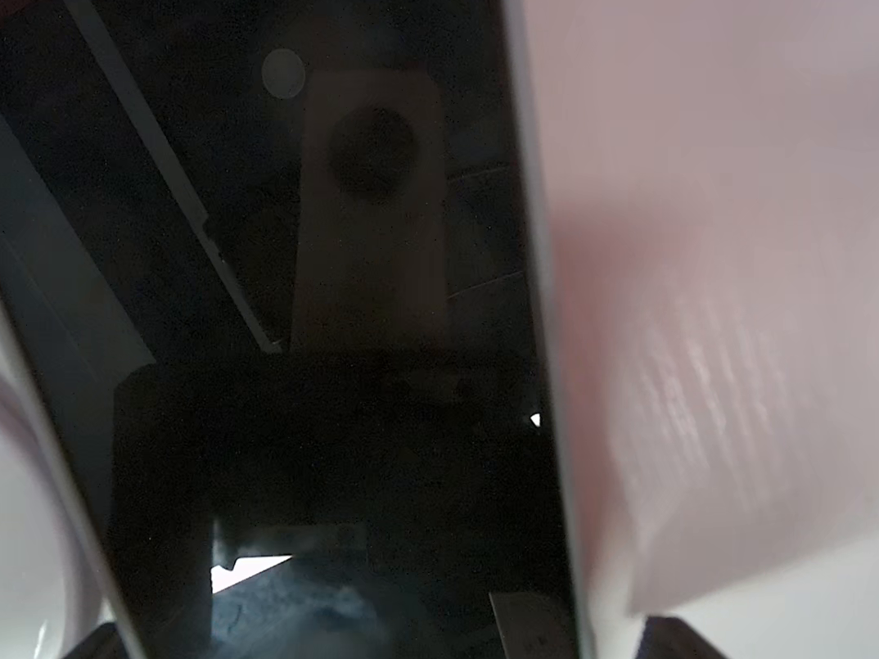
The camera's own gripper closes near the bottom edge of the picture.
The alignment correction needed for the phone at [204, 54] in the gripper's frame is 23 mm to the left and 87 mm up.
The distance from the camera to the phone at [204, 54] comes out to 68 mm.
